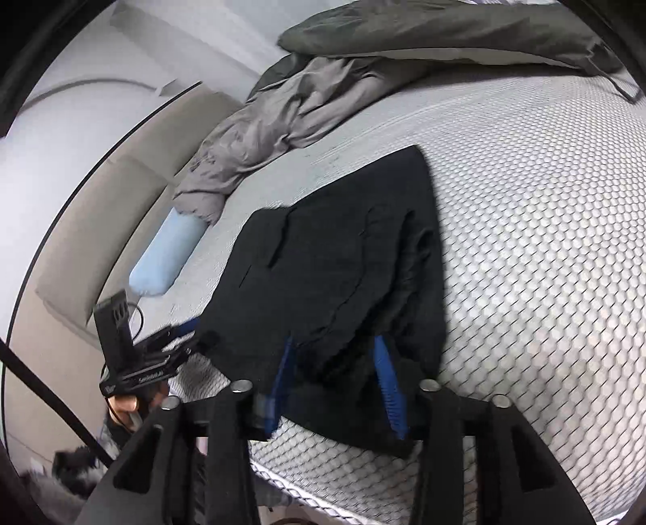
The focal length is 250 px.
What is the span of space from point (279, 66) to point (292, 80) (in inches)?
13.48

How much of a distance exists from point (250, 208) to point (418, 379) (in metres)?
0.613

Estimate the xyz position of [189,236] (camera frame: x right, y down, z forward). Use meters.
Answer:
(-0.534, -0.140, 0.823)

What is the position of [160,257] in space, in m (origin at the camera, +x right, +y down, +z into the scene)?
(-0.621, -0.056, 0.756)

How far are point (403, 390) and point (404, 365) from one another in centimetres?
1.5

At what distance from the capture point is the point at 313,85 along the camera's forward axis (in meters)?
0.538

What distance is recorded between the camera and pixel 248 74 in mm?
1238

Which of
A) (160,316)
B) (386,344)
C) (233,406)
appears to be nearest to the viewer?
(233,406)

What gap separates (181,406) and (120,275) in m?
1.096

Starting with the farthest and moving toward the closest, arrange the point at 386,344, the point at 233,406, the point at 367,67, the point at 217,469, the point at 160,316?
the point at 160,316
the point at 367,67
the point at 386,344
the point at 233,406
the point at 217,469

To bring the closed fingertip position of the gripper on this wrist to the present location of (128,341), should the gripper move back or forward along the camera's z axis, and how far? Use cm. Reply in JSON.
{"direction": "forward", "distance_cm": 8.6}

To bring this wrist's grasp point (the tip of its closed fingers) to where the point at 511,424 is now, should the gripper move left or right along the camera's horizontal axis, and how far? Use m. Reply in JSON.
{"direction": "right", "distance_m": 0.055}

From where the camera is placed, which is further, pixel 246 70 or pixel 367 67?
pixel 246 70

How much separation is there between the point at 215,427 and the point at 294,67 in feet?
3.302

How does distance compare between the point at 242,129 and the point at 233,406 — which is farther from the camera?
the point at 242,129

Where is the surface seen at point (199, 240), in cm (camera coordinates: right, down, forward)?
(-47.0, -11.6, 80.1)

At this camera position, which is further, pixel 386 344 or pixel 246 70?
pixel 246 70

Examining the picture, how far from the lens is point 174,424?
0.181 feet

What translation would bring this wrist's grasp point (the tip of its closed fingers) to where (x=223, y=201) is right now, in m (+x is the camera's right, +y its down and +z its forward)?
(-0.413, -0.313, 0.738)

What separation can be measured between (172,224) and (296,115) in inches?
24.41

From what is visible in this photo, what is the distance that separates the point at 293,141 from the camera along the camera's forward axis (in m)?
0.664

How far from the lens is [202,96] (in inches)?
47.40

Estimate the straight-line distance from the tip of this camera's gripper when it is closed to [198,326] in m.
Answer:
0.231

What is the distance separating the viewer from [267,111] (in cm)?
65.9

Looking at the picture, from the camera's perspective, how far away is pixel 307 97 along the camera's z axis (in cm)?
56.9

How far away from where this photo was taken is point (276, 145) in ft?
2.336

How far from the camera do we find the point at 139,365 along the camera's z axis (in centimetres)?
21.5
